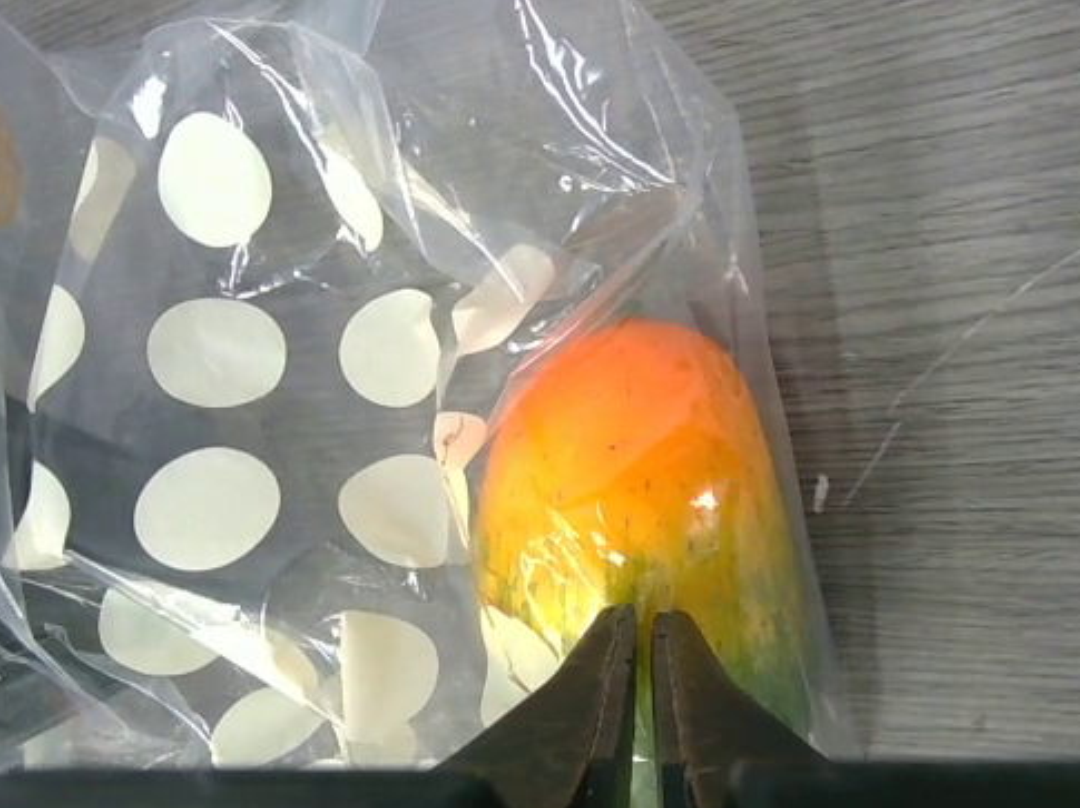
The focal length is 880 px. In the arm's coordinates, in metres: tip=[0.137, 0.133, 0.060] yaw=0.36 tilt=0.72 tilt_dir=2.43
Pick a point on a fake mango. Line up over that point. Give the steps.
Fake mango: pixel (631, 490)
Going straight down, the gripper lands at: (734, 551)
Error right in the image ≈ -0.003 m
Error up in the image ≈ 0.024 m
Image right, in the arm's axes = (cos(yaw), sin(yaw)) = (cos(0.36), sin(0.36)) = (0.936, 0.352)
Image up, in the arm's axes = (-sin(yaw), cos(yaw)) = (-0.352, 0.936)
Move = error right · image right + error up · image up = -0.003 · (0.936, 0.352) + 0.024 · (-0.352, 0.936) = (-0.011, 0.021) m
Goal = tip + move = (0.137, 0.133) + (-0.011, 0.021) = (0.126, 0.154) m
Length of the move = √((-0.011)² + 0.021²) = 0.024 m
Lined up already (within 0.02 m)? 0.024 ≥ 0.02, so no
